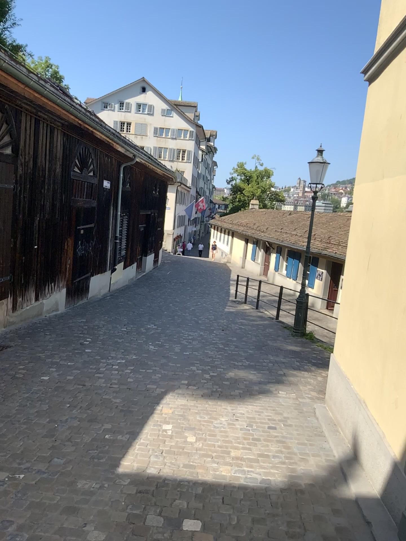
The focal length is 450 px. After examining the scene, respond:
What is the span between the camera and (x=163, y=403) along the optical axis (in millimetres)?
4555

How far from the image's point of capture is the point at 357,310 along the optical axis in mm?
3977

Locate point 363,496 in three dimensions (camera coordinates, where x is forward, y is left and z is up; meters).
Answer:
(2.95, -1.04, -1.48)

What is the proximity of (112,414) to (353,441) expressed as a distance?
6.96ft

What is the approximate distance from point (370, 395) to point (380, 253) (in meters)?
1.08

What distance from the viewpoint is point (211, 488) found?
2.97 metres

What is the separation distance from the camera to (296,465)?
343 centimetres

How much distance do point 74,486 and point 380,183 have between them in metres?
3.29

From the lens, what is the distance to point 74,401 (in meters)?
4.45

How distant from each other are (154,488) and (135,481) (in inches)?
5.8

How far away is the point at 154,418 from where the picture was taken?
4.16 meters

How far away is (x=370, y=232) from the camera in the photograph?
3.87 m

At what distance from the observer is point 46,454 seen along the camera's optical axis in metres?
3.30

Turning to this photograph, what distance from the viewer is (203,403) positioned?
15.1 ft

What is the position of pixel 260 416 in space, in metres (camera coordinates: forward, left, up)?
(4.38, -0.54, -1.43)

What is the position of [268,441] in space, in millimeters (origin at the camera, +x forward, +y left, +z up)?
(3824, -546, -1461)
